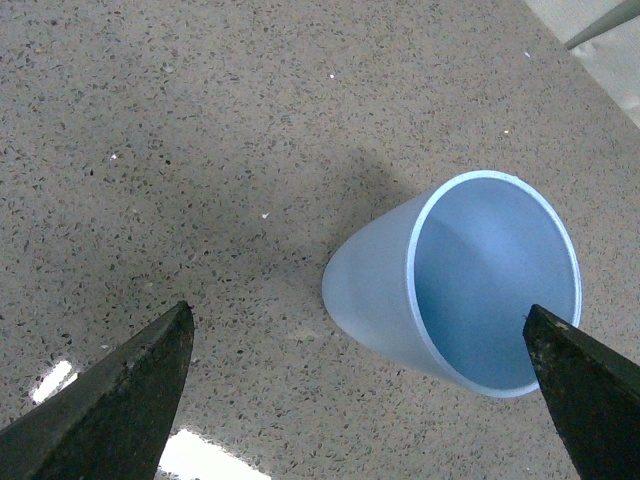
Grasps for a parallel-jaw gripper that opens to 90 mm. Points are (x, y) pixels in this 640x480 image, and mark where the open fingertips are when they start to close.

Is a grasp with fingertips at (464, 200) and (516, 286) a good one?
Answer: No

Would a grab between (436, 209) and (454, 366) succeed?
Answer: No

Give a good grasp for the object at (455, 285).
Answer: [[430, 177], [461, 402]]

